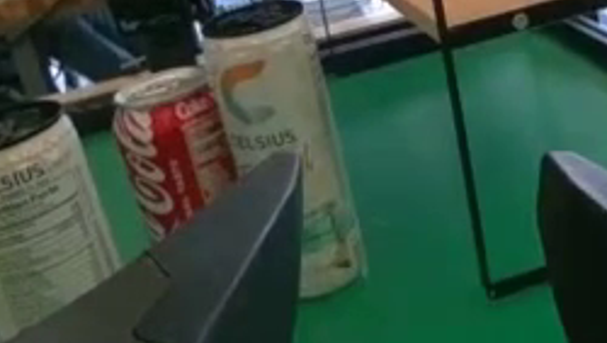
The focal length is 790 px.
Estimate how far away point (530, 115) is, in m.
0.635
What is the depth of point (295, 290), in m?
0.095
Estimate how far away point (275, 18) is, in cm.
42.5
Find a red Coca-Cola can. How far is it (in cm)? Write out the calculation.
Pixel: (171, 139)
Opposite edges: (128, 167), (224, 133)
Size in the image = √((224 - 128)² + (167 - 133)²) = 102 px
True size ≈ 5.7 cm
Distance from the camera = focal length · true size / size in the image = 790 · 5.7 / 102 = 44.1 cm
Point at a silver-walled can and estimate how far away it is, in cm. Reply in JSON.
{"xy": [10, 176], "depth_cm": 33.3}
